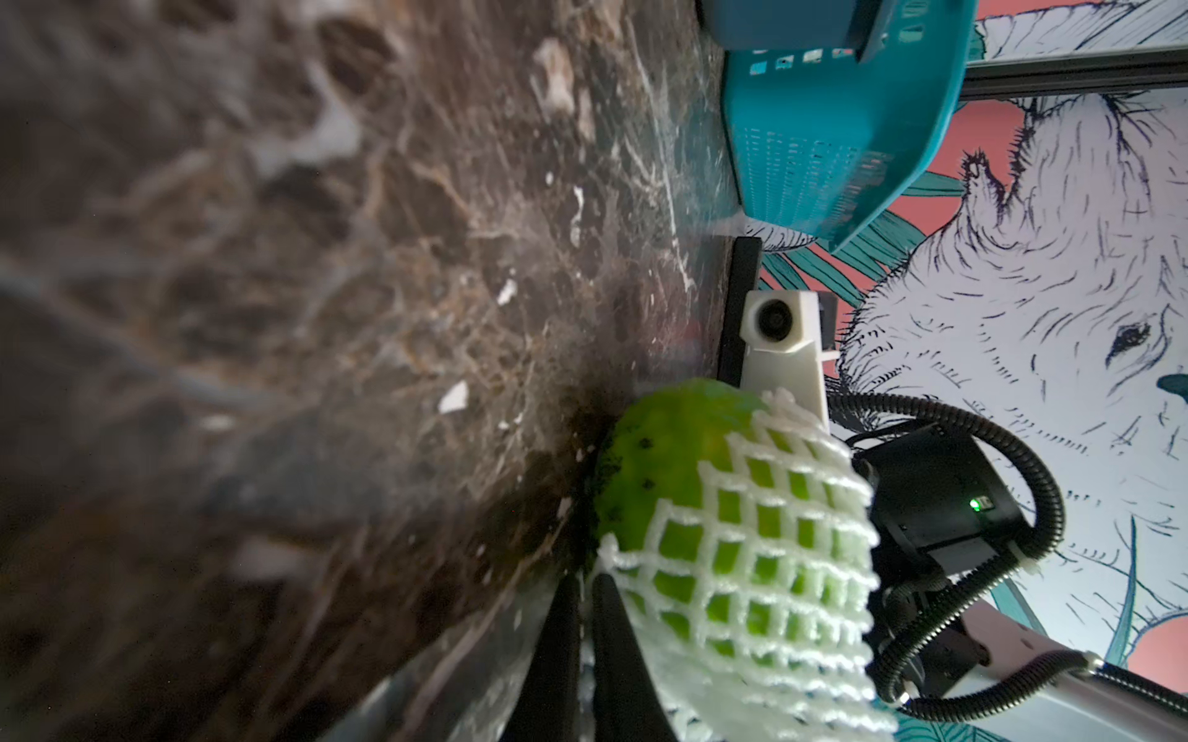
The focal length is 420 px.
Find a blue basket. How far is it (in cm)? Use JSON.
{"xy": [835, 125], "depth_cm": 22.4}
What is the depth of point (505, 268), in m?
0.072
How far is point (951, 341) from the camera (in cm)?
59.3
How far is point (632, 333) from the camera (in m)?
0.150
